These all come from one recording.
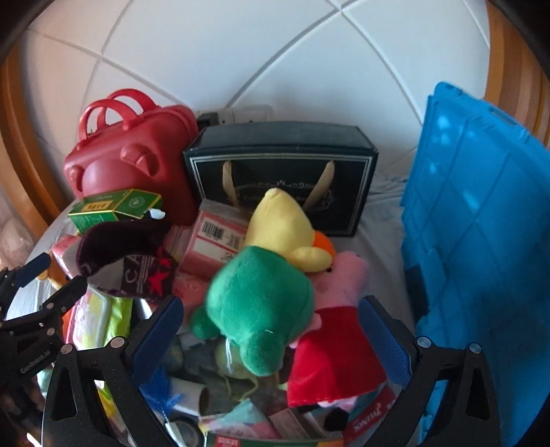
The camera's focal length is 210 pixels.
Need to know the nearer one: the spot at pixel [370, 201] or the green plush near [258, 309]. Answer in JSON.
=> {"estimate": "green plush near [258, 309]"}
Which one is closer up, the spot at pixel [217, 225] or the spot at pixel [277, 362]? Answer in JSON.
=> {"estimate": "spot at pixel [277, 362]"}
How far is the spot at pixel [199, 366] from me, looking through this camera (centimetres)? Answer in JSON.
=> {"estimate_cm": 23.8}
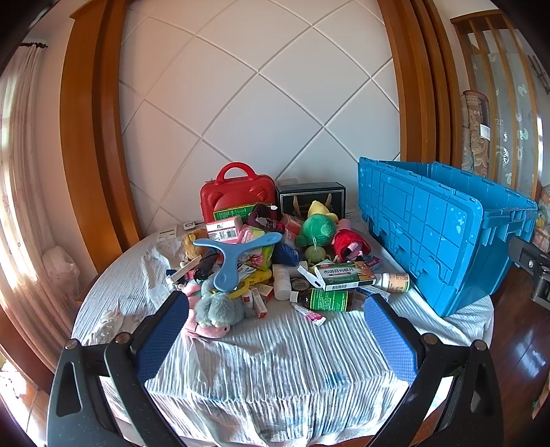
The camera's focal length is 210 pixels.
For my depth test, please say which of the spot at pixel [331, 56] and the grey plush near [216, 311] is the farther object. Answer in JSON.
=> {"estimate": "spot at pixel [331, 56]"}
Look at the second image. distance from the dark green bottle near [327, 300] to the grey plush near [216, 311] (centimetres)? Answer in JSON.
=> {"estimate_cm": 24.3}
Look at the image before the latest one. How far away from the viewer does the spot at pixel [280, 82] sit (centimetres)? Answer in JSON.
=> {"estimate_cm": 38.5}
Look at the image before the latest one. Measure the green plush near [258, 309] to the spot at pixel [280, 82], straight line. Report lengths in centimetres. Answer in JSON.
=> {"estimate_cm": 45.6}
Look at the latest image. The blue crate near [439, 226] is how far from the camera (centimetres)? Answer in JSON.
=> {"estimate_cm": 32.6}
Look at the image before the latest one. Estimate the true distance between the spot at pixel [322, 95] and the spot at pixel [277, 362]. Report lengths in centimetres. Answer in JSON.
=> {"estimate_cm": 50.4}
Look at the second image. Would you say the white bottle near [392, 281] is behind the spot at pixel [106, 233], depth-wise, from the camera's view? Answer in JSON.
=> {"estimate": false}
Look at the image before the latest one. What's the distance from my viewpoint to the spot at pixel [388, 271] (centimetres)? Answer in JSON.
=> {"estimate_cm": 31.8}
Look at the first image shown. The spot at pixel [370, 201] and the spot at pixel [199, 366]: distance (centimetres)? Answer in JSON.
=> {"estimate_cm": 45.3}
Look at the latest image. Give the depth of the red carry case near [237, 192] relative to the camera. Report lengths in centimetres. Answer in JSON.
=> {"estimate_cm": 76.3}
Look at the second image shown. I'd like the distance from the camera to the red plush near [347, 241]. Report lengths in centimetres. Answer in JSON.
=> {"estimate_cm": 60.3}
